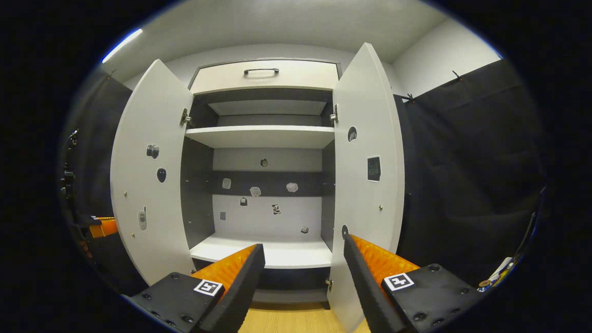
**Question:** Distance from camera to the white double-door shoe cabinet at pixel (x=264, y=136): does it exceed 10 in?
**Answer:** yes

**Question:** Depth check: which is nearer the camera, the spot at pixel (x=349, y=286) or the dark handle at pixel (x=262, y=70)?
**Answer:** The spot at pixel (x=349, y=286) is closest.

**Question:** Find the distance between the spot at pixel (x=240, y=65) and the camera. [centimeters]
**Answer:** 42.2 cm from the camera.

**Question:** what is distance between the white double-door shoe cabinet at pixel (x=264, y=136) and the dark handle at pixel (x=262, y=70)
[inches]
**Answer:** Estimated: 9.7 in.

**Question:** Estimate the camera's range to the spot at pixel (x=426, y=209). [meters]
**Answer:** The camera is 0.757 m from the spot at pixel (x=426, y=209).

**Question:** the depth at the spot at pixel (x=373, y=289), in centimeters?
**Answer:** Approximately 5.7 cm.

